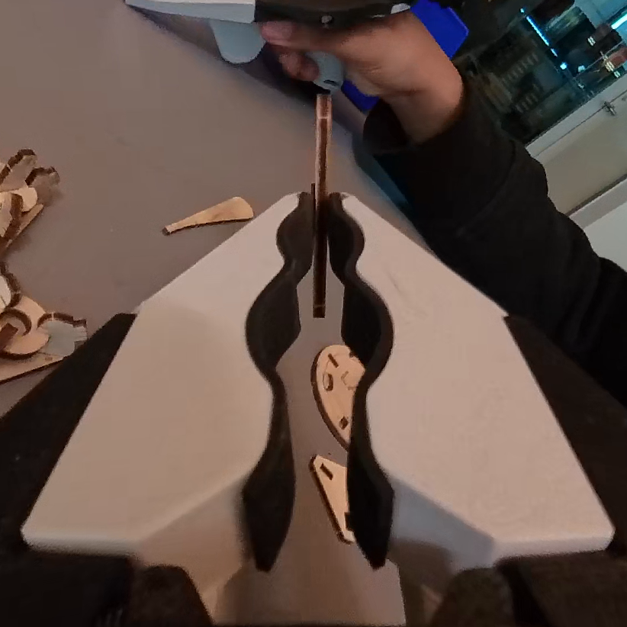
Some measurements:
Of pixel (364, 477) and pixel (134, 210), which is a longer way from the camera?
pixel (134, 210)
Of pixel (258, 401) and pixel (344, 205), which is a longer way from the camera?
pixel (344, 205)
Judging from the image, how far is pixel (364, 477) from pixel (258, 401)?
~0.017 m
